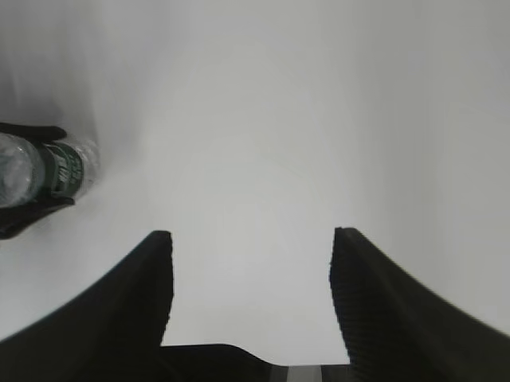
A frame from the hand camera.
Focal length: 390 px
how far left-right is the bottle located at x=44, y=170 relative to the hand
Answer: Left: 159 mm
distance camera the bottle located at x=44, y=170
Answer: 307 mm
